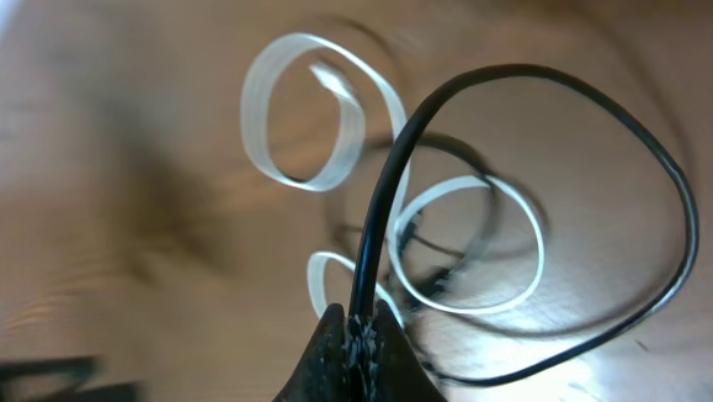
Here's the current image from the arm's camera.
range to the spot at [136, 12]:
34.9 centimeters
the spot at [573, 361] depth:
22.4 centimeters
camera range to the spot at [76, 266]:
47.2 centimeters
the spot at [30, 41] distance from viewpoint:
44.2 centimeters
range to the spot at [124, 345]:
44.8 centimeters
